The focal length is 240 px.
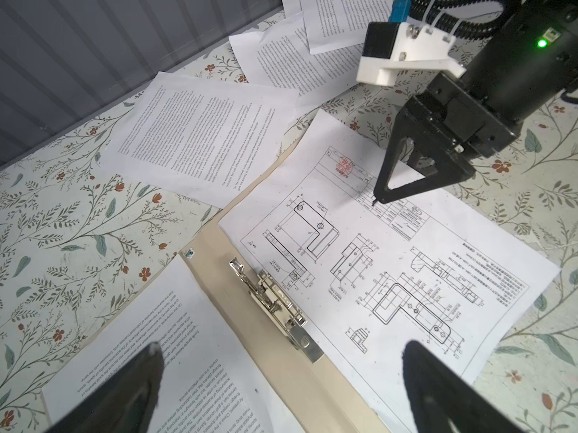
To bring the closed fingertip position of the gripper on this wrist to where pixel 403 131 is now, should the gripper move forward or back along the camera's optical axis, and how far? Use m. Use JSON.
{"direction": "forward", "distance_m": 0.098}

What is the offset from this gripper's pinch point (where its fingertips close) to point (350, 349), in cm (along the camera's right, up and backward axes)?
(6.6, -7.6, -15.5)

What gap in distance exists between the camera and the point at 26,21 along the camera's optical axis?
35.1cm

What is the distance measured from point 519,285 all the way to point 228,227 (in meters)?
0.32

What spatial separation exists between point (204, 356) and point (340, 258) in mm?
184

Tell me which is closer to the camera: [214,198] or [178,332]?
[178,332]

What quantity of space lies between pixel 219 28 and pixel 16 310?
55.7cm

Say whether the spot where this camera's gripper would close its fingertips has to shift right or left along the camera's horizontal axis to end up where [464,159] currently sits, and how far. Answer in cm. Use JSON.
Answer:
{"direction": "right", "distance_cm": 12.8}

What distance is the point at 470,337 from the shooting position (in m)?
0.24

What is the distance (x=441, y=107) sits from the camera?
0.598ft

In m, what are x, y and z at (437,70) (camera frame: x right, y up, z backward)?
(0.117, 0.109, -0.197)

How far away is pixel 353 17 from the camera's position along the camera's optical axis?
0.43 metres

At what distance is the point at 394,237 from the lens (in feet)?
0.93

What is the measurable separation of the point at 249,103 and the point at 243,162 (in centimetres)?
10.6

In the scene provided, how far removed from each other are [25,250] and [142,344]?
0.850ft

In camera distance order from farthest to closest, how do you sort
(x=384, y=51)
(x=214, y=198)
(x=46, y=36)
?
1. (x=46, y=36)
2. (x=214, y=198)
3. (x=384, y=51)

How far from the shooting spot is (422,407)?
0.275 feet

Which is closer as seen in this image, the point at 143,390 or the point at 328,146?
the point at 143,390

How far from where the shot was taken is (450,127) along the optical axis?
0.18m

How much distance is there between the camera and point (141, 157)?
39.1cm

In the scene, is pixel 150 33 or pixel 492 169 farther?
pixel 150 33

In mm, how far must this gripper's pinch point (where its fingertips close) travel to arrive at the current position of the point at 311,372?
182

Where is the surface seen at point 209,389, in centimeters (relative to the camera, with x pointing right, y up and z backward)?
(-8.5, -17.2, -25.5)

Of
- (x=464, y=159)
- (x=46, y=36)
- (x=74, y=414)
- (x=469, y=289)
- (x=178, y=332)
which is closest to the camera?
(x=74, y=414)

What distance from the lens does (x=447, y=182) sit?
18.6 centimetres

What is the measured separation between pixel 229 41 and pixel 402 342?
531 mm

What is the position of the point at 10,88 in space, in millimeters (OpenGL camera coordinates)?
(-469, 201, -395)
